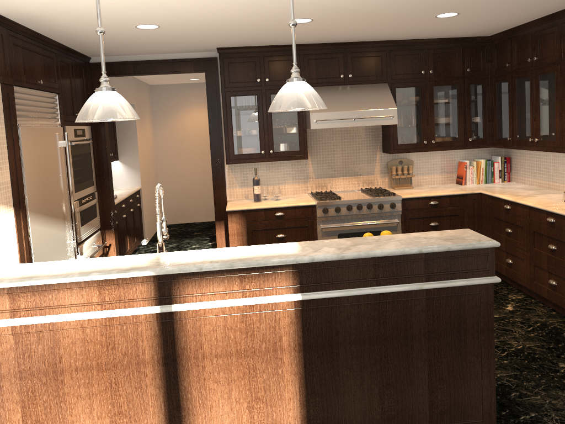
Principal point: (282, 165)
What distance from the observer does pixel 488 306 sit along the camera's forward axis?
8.16 feet

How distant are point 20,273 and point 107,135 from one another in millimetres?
3350

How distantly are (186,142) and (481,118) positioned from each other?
17.5 ft

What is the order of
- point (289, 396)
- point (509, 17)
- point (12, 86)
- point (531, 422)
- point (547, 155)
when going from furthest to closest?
point (547, 155), point (509, 17), point (12, 86), point (531, 422), point (289, 396)

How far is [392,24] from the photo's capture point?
176 inches

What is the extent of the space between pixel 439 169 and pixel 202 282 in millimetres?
4196

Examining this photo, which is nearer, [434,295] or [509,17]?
[434,295]

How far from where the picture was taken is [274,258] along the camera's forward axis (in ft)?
7.79

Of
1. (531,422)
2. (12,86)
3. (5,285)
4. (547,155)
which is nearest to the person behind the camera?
(5,285)

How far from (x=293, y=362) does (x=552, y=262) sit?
9.28 ft

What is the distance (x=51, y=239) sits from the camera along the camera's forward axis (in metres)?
3.98

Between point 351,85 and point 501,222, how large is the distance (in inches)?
82.6

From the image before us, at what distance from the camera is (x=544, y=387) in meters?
3.07

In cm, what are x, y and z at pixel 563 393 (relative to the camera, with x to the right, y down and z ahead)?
(173, 139, 299)

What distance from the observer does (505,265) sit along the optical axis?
16.1 ft

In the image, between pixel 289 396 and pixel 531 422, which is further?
pixel 531 422

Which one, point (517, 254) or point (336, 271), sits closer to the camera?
point (336, 271)

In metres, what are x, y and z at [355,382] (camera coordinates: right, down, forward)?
(0.37, 1.09, 2.46)

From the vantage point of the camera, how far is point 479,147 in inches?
219

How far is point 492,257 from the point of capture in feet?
8.10

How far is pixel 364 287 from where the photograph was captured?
2.42m

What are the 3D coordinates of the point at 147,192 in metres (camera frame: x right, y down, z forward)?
(-2.20, 0.44, 7.95)

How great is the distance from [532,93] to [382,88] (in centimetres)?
148
